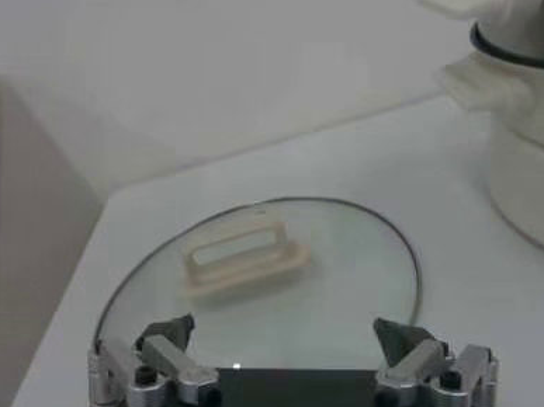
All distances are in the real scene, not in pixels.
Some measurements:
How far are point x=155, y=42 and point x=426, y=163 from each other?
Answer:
Approx. 36.2 centimetres
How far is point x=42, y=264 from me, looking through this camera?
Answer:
Approx. 73.9 centimetres
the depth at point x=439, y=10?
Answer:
Approx. 28.6 centimetres
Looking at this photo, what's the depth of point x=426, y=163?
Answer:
Approx. 49.6 centimetres
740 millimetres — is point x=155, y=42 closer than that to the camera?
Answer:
Yes
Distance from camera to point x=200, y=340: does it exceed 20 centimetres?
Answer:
Yes
